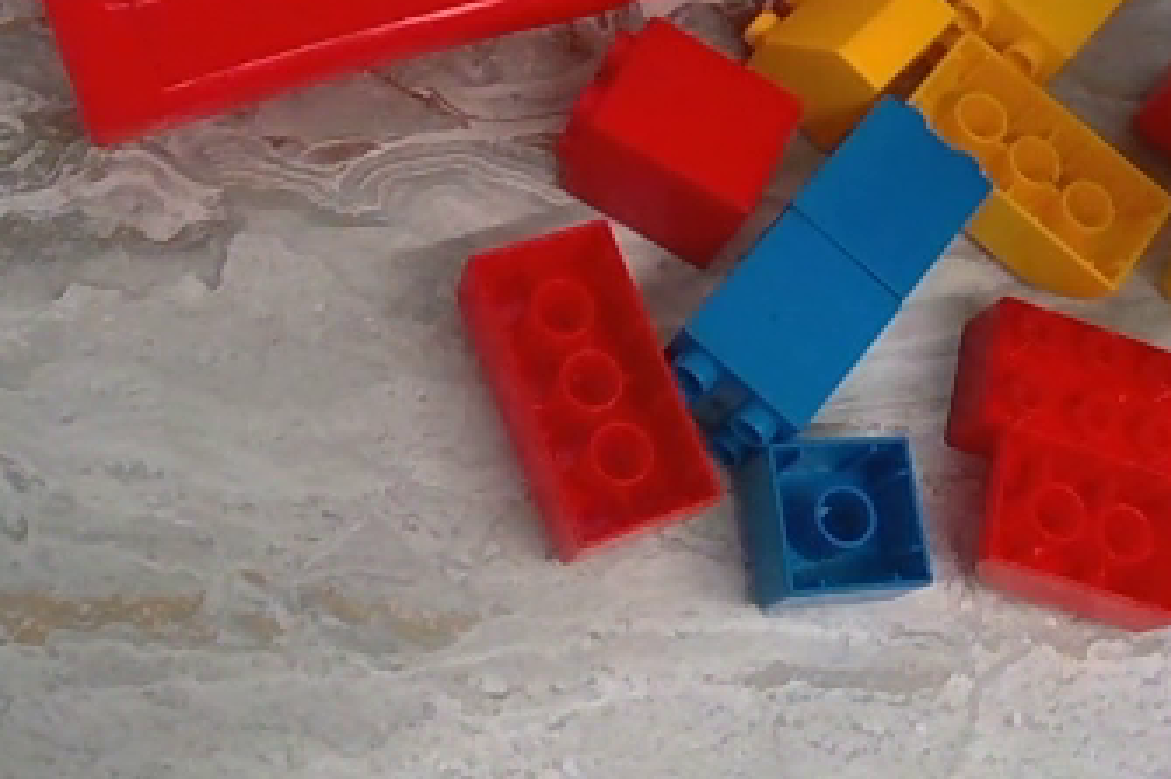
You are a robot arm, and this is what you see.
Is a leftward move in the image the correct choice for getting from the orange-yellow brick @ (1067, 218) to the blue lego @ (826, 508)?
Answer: Yes.
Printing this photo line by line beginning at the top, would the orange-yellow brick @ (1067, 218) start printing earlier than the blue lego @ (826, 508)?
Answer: Yes.
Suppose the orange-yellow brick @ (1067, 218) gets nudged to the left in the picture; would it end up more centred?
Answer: Yes.
